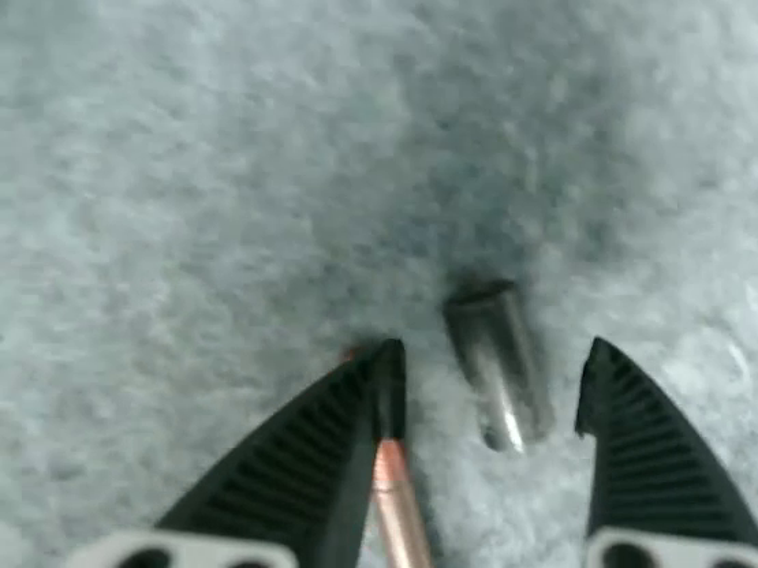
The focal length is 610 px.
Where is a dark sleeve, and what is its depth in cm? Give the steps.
Location: (499, 376)
Edge pixels: (474, 286), (527, 444)
Apparent span = √((527 - 474)² + (444 - 286)²) = 167 px
Real span ≈ 3.7 cm
Depth = focal length · real span / apparent span = 610 · 3.7 / 167 = 13.5 cm
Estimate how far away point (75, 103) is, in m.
0.12
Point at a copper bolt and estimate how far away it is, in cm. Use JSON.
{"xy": [396, 497], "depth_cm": 13.4}
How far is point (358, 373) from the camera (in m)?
0.11
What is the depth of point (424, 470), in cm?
14.2
